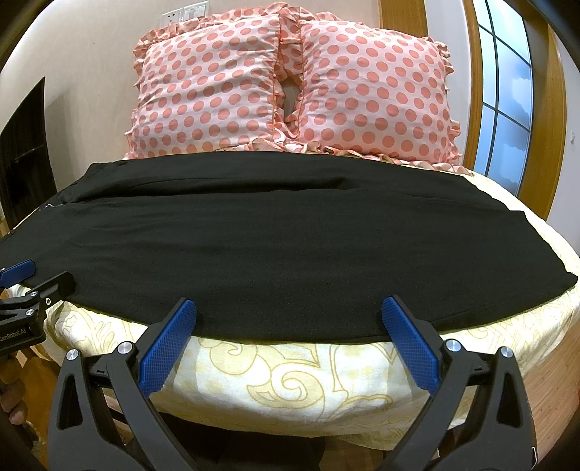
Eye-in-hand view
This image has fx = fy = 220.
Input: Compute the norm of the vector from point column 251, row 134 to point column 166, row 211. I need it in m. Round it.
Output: 0.32 m
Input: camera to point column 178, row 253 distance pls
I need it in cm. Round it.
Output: 16 cm
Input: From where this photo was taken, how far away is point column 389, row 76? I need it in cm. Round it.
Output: 36 cm
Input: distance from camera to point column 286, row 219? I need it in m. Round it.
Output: 0.20 m
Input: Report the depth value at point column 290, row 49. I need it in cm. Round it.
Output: 43 cm
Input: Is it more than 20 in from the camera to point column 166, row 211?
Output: No
